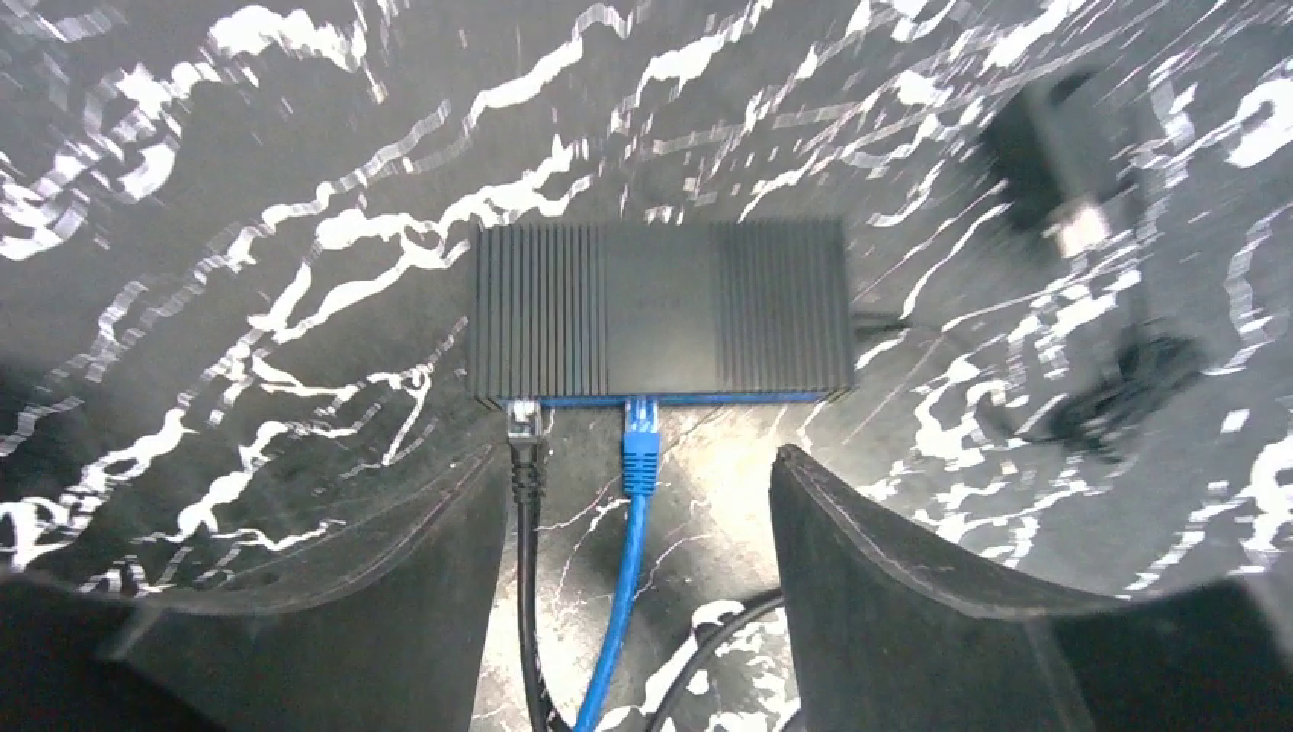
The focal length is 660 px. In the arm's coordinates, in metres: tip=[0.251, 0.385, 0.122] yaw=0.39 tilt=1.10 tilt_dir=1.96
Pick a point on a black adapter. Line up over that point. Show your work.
Black adapter: at (1048, 144)
Spot straight below the gripper: (625, 477)
Error right in the image ≈ 0.160 m
Error up in the image ≈ 0.120 m
Image right, in the arm's axes = (cos(yaw), sin(yaw)) = (cos(0.39), sin(0.39)) = (0.925, 0.380)
Image up, in the arm's axes = (-sin(yaw), cos(yaw)) = (-0.380, 0.925)
Move = error right × image right + error up × image up = 0.160 × (0.925, 0.380) + 0.120 × (-0.380, 0.925) = (0.102, 0.172) m
New position = tip + move = (0.251, 0.385) + (0.102, 0.172) = (0.353, 0.557) m
Distance to move = √(0.102² + 0.172²) = 0.200 m
Lined up before the move (within 0.02 m)? 0.200 ≥ 0.02, so no
